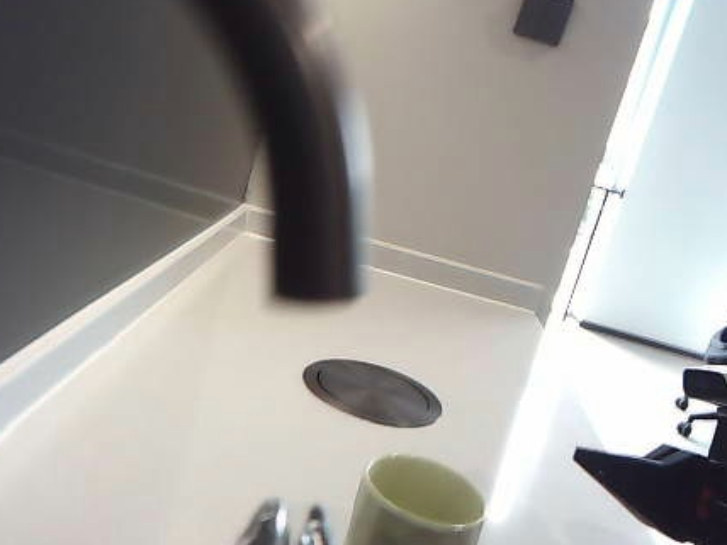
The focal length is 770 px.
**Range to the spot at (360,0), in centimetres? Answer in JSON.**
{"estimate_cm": 128.7}

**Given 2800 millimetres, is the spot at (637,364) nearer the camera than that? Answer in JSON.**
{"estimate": false}

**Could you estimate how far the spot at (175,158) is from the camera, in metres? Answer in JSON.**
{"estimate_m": 0.950}

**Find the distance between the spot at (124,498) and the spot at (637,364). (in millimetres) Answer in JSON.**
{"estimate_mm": 3510}

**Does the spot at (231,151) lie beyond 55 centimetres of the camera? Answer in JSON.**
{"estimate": true}

